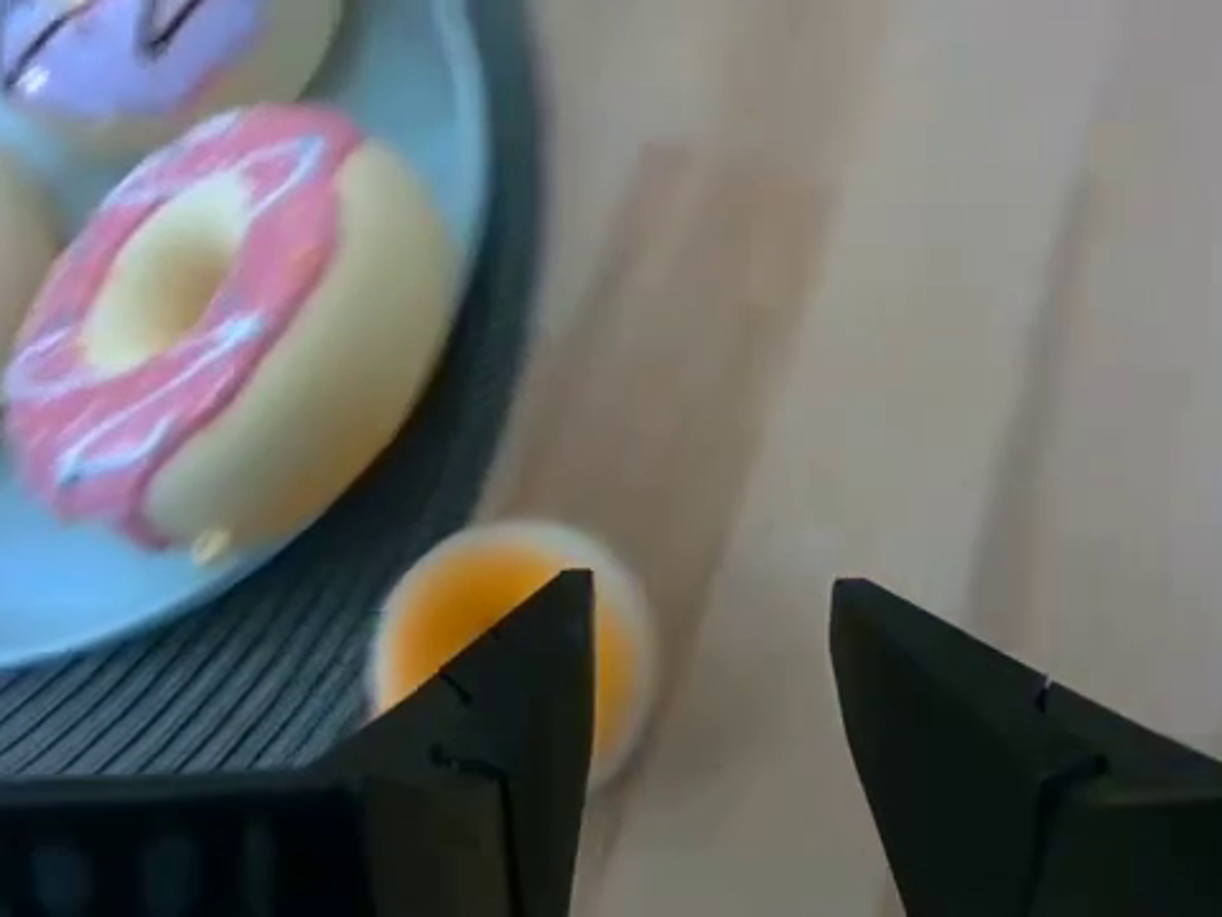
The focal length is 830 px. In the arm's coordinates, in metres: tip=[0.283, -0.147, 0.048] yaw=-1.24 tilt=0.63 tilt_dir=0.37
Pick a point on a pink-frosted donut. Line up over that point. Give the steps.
Pink-frosted donut: pixel (238, 329)
Where the gripper would land: (707, 646)
Gap right in the image: about -0.079 m
Gap up in the image: about 0.048 m
Image right, in the arm's axes = (cos(yaw), sin(yaw)) = (cos(-1.24), sin(-1.24)) = (0.325, -0.946)
Image up, in the arm's axes = (-sin(yaw), cos(yaw)) = (0.946, 0.325)
Move = gap right * image right + gap up * image up = -0.079 * (0.325, -0.946) + 0.048 * (0.946, 0.325) = (0.020, 0.090) m
New position = tip + move = (0.283, -0.147) + (0.020, 0.090) = (0.303, -0.057) m
Length of the move = sqrt(0.020^2 + 0.090^2) = 0.092 m
Already lined up (within 0.02 m)? 0.092 >= 0.02, so no
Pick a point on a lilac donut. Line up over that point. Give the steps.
Lilac donut: pixel (118, 67)
Where the gripper would land: (707, 646)
Gap right in the image: about -0.117 m
Gap up in the image: about 0.110 m
Image right, in the arm's axes = (cos(yaw), sin(yaw)) = (cos(-1.24), sin(-1.24)) = (0.325, -0.946)
Image up, in the arm's axes = (-sin(yaw), cos(yaw)) = (0.946, 0.325)
Move = gap right * image right + gap up * image up = -0.117 * (0.325, -0.946) + 0.110 * (0.946, 0.325) = (0.066, 0.146) m
New position = tip + move = (0.283, -0.147) + (0.066, 0.146) = (0.349, -0.001) m
Length of the move = sqrt(0.066^2 + 0.146^2) = 0.160 m
Already lined up (within 0.02 m)? 0.160 >= 0.02, so no
